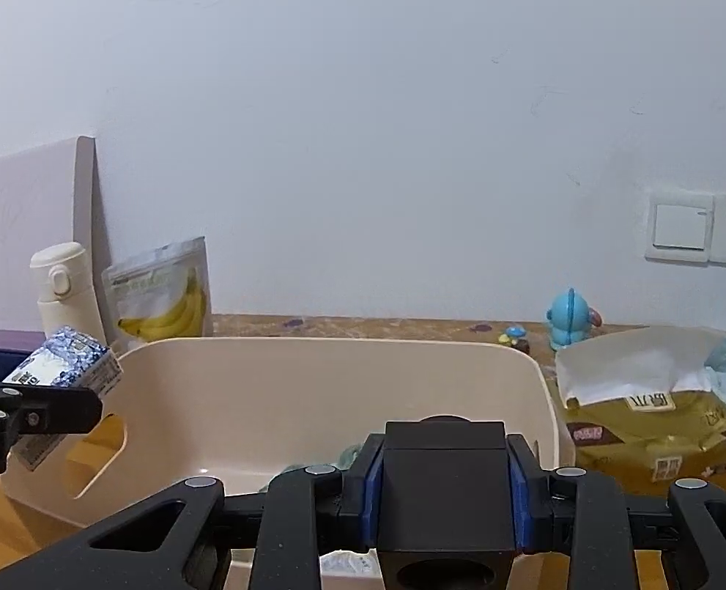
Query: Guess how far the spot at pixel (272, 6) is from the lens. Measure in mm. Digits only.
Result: 637
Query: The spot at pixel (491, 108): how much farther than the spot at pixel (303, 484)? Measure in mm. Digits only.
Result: 520
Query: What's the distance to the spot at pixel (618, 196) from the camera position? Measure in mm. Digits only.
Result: 602
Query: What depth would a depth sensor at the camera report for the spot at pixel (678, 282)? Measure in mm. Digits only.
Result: 613
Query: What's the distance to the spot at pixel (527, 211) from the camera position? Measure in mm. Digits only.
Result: 640
